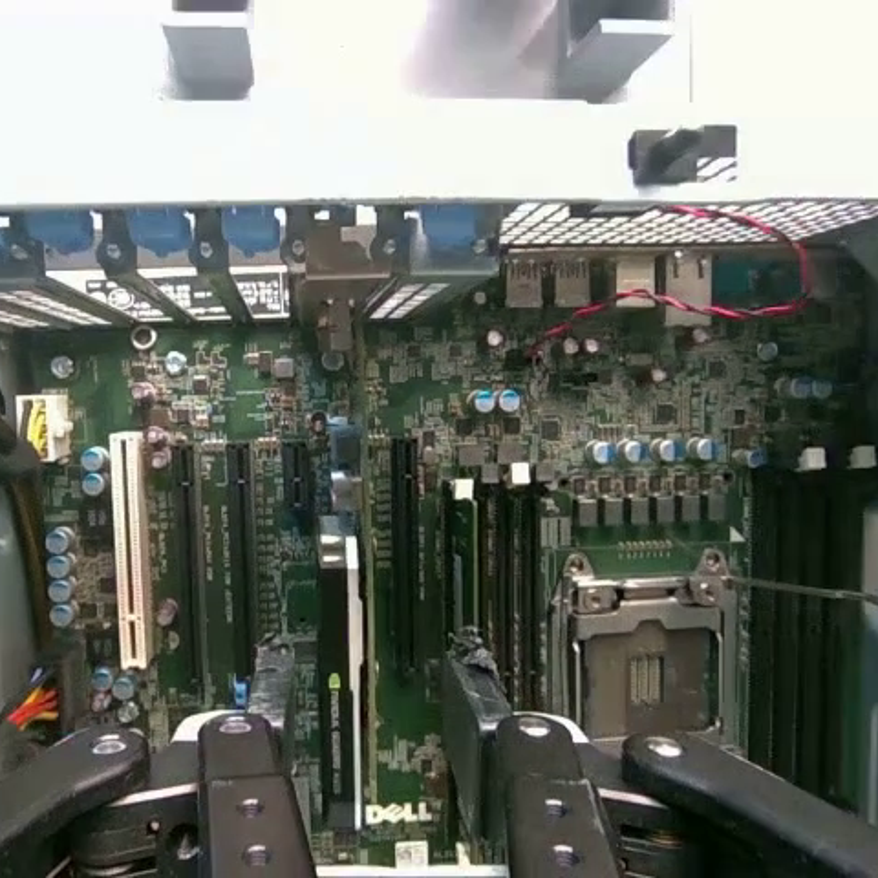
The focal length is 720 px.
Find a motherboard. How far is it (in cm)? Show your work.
Pixel: (481, 485)
Edge pixels: (59, 626), (754, 521)
Size in pixels = √((754 - 59)² + (626 - 521)²) = 703 px
Real size ≈ 27.2 cm
Distance = focal length × real size / size in pixels = 720 × 27.2 / 703 = 27.9 cm
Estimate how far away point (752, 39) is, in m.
0.290
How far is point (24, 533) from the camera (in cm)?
26.1
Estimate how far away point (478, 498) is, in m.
0.265
